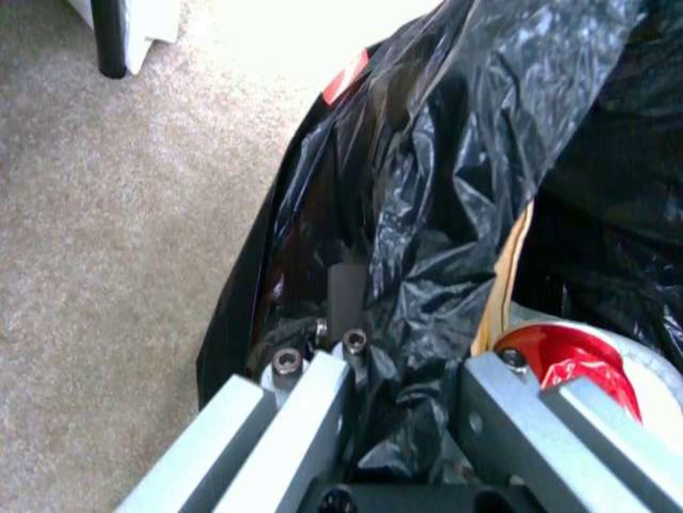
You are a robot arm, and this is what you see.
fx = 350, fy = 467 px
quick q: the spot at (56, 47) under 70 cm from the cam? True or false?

True.

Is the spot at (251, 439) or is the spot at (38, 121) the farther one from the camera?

spot at (38, 121)

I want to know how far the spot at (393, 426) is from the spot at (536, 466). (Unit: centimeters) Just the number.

3.2

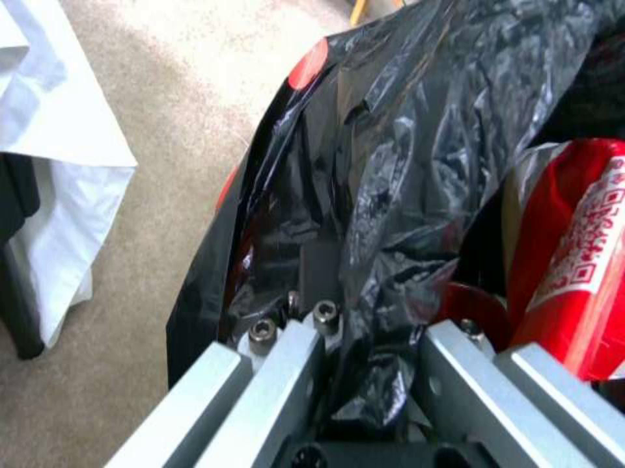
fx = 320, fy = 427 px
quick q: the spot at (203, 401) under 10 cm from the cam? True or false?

True.

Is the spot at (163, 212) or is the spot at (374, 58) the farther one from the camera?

spot at (163, 212)

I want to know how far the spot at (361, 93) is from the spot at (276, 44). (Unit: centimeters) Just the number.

102.7

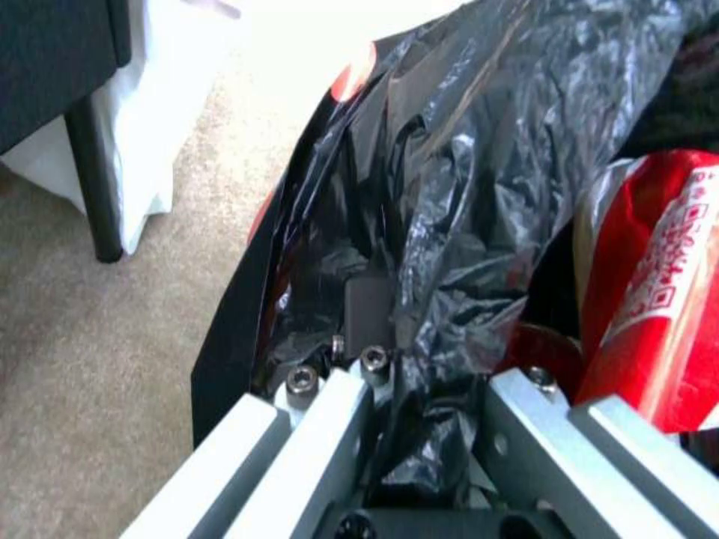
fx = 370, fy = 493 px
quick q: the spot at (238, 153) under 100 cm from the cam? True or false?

True.

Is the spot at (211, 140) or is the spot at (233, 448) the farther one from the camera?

spot at (211, 140)

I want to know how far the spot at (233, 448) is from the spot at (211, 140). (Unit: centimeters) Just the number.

52.9

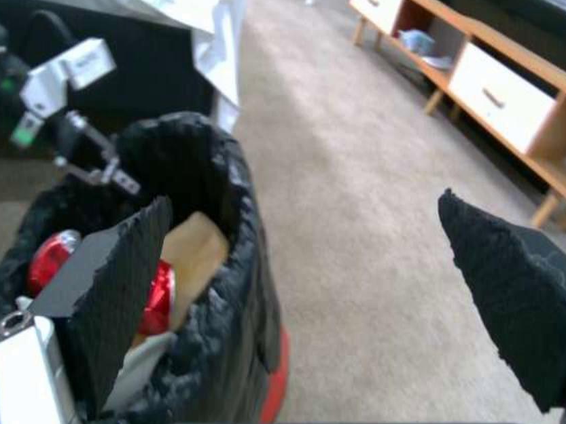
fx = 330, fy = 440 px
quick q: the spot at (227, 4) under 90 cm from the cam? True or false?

True.

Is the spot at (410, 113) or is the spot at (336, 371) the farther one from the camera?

spot at (410, 113)

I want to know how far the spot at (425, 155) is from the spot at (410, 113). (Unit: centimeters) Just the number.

34.4

